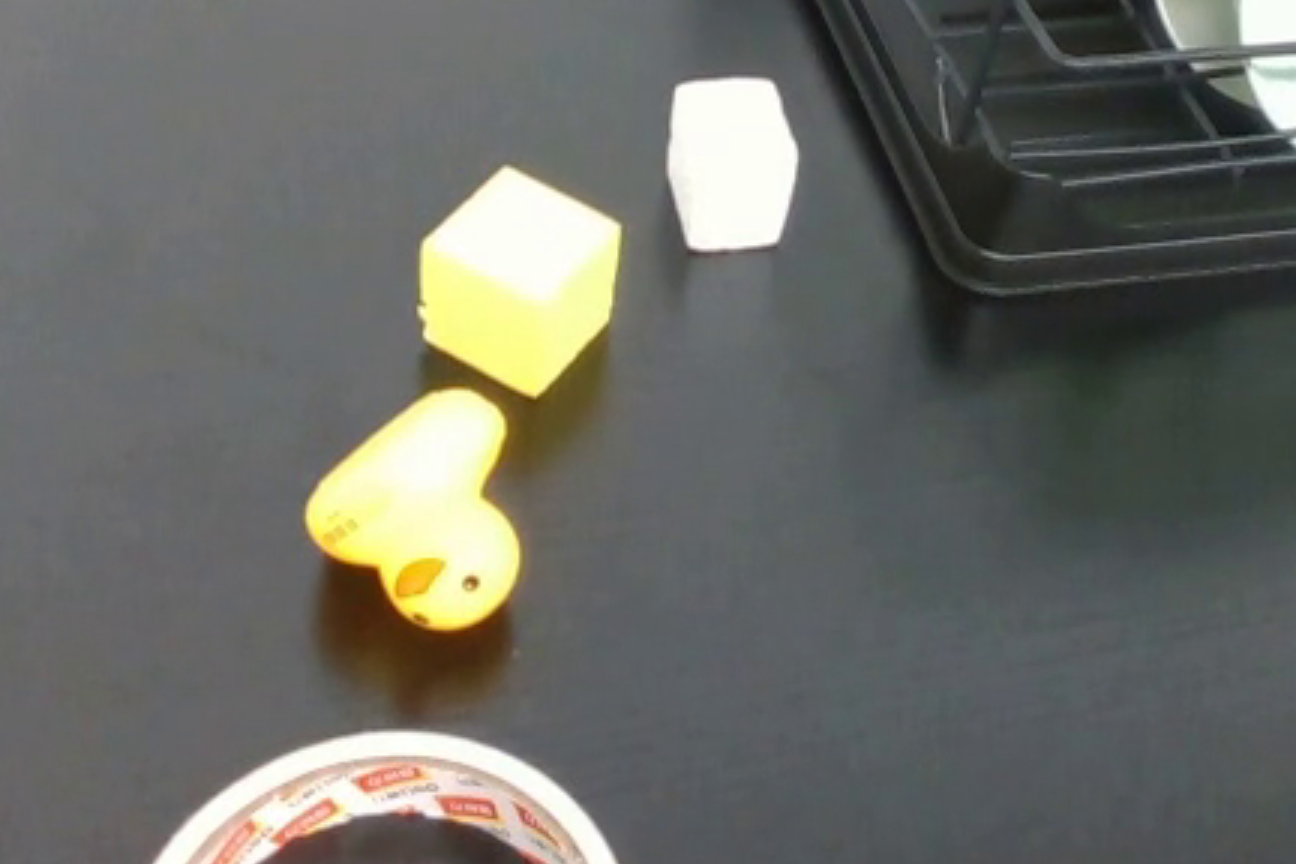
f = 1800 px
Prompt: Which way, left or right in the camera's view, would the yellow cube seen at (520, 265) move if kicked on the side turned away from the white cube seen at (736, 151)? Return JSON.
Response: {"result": "right"}

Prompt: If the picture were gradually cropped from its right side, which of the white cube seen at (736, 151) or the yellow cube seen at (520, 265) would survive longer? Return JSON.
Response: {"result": "the yellow cube"}

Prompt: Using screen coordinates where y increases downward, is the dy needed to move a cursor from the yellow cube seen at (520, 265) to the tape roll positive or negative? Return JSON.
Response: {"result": "positive"}

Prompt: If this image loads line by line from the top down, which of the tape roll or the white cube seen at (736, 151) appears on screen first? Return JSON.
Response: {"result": "the white cube"}

